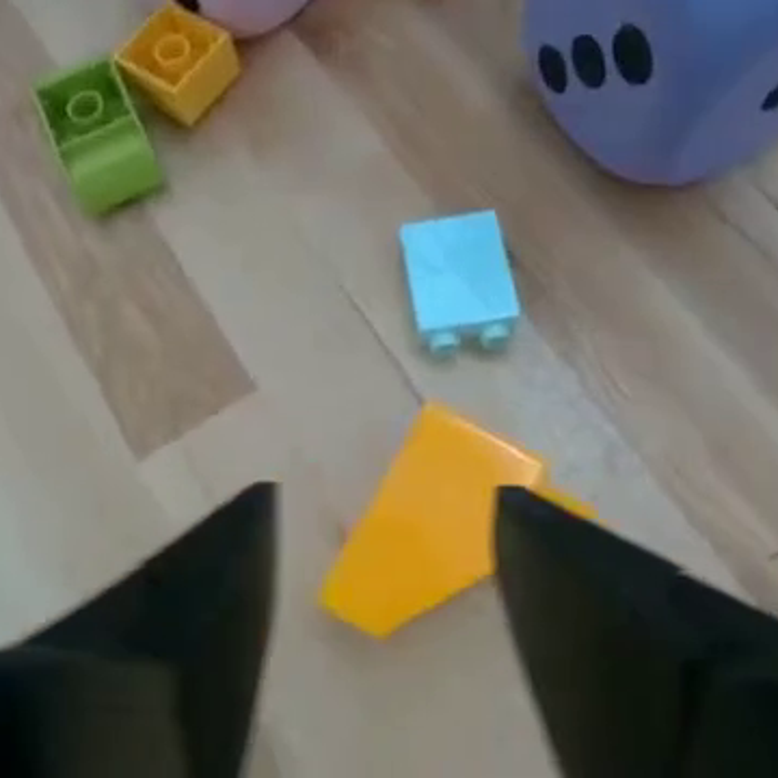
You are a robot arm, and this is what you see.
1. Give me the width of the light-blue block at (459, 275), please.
My estimate is 3.2 centimetres.
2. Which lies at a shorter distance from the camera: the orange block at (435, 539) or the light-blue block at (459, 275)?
The orange block is closer.
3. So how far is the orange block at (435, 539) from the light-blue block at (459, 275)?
That's roughly 8.7 centimetres.
